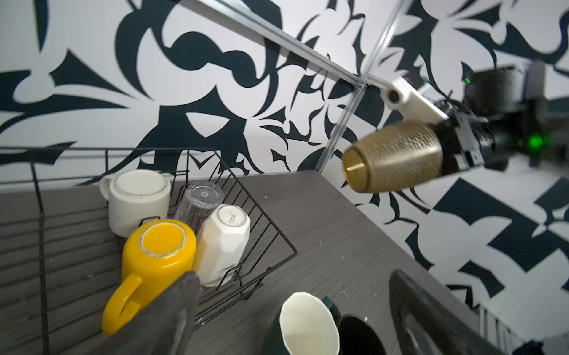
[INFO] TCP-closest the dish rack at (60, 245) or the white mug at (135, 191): white mug
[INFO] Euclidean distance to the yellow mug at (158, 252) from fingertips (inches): 8.2
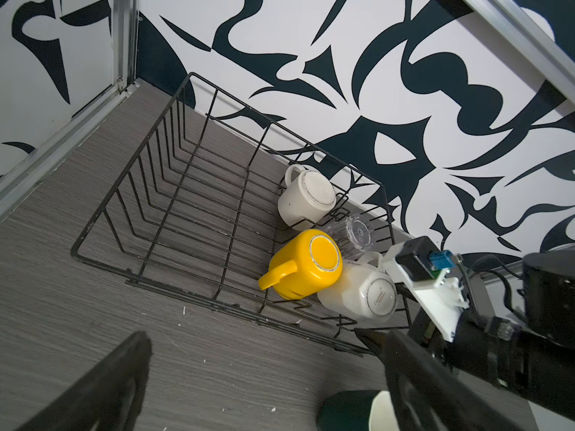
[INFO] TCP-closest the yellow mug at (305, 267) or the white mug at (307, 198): yellow mug
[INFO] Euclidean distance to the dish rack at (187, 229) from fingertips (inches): 12.6
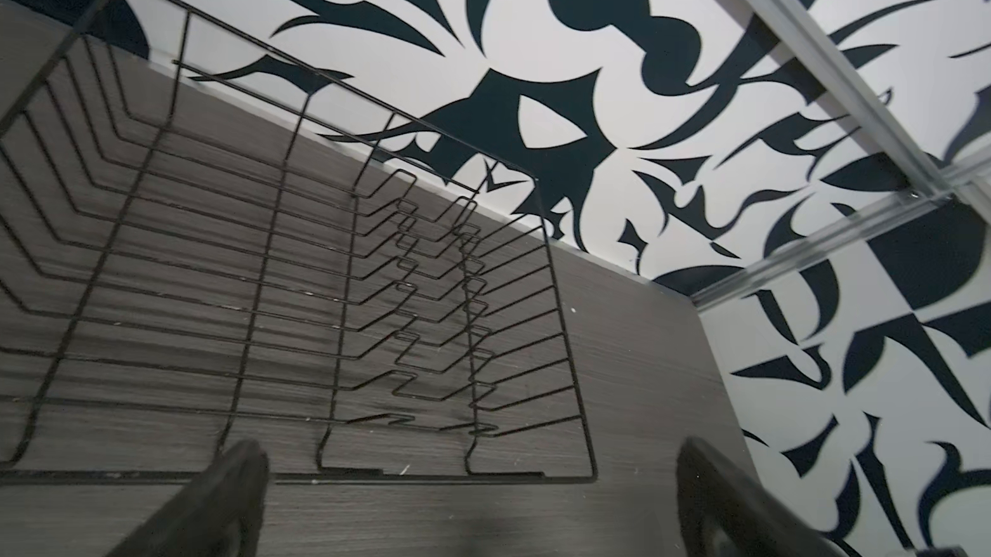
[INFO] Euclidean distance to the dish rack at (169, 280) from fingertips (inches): 13.8
